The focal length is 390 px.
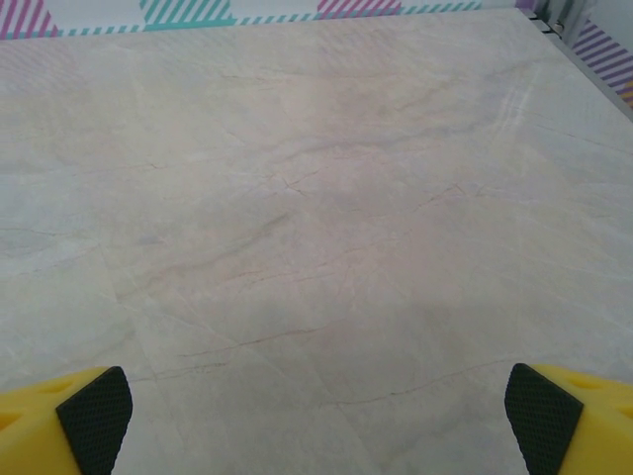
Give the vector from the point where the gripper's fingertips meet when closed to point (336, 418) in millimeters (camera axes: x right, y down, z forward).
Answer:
(8, 36, 60)

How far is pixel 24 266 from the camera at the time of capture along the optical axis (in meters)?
0.200

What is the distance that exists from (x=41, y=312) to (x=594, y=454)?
213mm

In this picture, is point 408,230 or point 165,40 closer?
point 408,230

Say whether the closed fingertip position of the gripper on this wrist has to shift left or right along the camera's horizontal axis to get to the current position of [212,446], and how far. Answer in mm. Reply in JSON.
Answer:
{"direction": "left", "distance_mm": 40}

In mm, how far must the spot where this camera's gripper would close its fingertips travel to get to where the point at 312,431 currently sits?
70

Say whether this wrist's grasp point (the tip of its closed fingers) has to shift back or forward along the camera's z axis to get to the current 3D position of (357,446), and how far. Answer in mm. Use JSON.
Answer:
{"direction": "forward", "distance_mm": 54}

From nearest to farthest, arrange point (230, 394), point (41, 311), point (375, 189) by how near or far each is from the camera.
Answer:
1. point (230, 394)
2. point (41, 311)
3. point (375, 189)

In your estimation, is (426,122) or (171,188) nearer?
(171,188)

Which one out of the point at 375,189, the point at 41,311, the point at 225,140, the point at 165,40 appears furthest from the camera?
the point at 165,40

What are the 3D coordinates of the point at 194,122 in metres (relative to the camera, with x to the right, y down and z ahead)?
(-0.082, -0.082, 0.272)

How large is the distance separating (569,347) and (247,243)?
158 mm

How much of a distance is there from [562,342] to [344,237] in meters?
0.111

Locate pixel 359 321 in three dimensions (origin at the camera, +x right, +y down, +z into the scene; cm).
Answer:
(2.2, 3.8, 17.9)

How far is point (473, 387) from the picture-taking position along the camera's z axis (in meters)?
0.159

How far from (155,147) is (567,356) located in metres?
0.257

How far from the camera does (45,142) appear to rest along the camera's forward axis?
0.848 ft

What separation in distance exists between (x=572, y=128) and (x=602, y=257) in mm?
112

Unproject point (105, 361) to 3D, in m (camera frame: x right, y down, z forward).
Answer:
(-0.090, 0.054, 0.168)

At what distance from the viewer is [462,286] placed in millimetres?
189

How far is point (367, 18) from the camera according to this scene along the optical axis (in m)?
0.371

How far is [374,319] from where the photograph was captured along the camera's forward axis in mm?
179

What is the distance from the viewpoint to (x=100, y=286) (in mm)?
192

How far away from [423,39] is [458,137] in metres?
0.139

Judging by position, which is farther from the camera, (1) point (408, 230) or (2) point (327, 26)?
(2) point (327, 26)

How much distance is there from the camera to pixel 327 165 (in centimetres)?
24.4

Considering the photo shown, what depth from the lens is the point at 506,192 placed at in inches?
8.94
